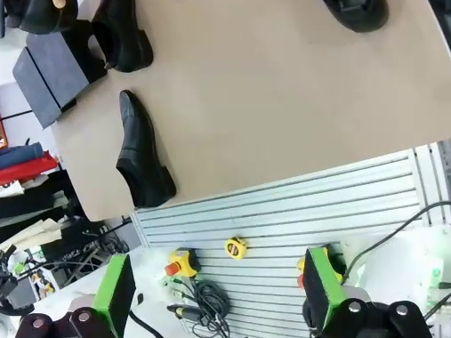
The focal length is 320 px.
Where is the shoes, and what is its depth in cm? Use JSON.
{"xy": [143, 156], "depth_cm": 67.9}
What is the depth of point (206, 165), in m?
0.645
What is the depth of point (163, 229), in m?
1.088
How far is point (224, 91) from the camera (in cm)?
55.4
